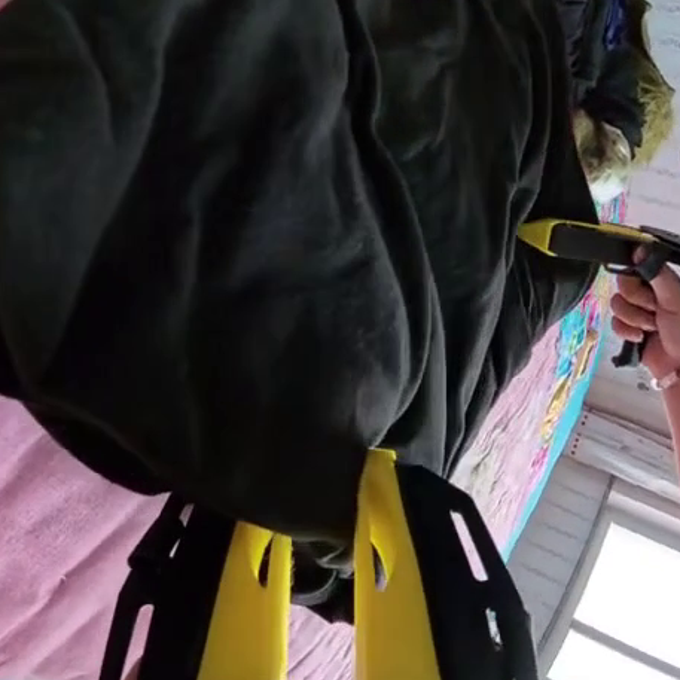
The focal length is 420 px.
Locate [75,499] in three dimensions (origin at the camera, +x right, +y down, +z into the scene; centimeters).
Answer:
(-12.5, 6.8, 16.3)

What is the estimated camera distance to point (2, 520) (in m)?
0.135

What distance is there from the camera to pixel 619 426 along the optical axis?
235.6 cm

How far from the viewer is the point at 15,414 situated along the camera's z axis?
135mm

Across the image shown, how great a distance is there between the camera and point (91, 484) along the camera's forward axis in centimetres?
16.8

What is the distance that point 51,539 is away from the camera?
15.4 cm

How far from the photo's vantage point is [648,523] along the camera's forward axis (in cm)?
217.8

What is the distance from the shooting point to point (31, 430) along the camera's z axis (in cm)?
14.3

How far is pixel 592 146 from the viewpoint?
0.674 meters

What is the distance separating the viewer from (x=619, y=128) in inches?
24.70
